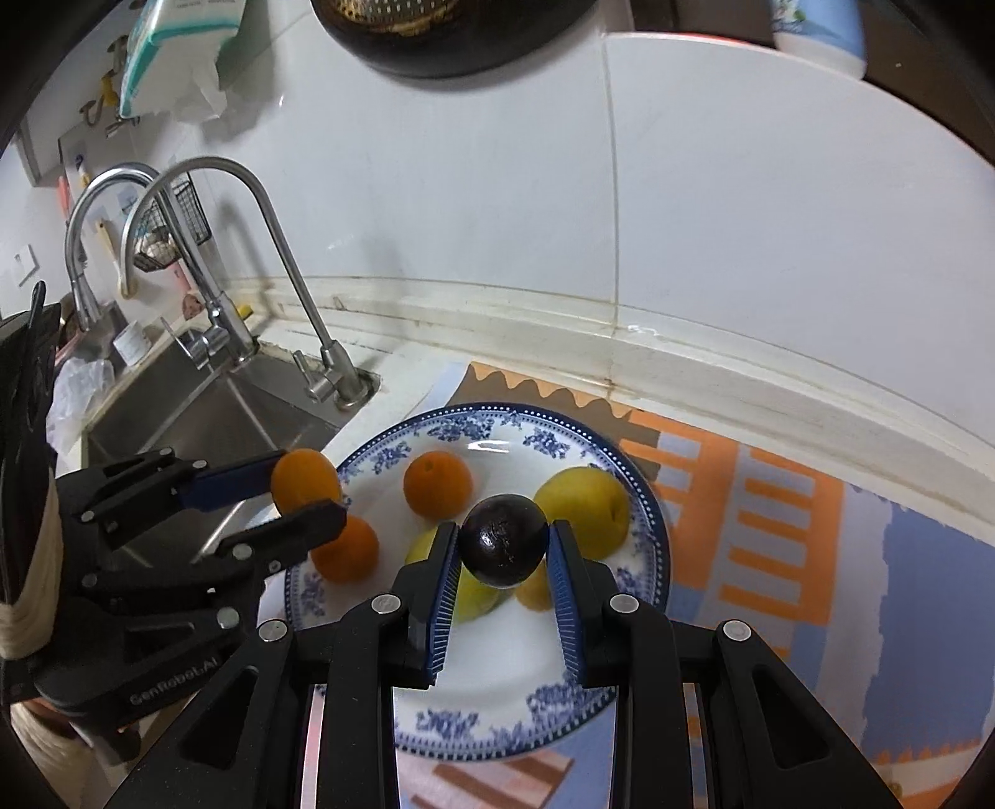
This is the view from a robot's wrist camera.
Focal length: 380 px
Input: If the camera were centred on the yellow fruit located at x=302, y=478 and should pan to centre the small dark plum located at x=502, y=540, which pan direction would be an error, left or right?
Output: left
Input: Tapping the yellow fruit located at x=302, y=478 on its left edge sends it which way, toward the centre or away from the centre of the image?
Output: toward the centre
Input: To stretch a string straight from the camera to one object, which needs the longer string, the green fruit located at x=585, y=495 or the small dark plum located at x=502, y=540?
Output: the green fruit
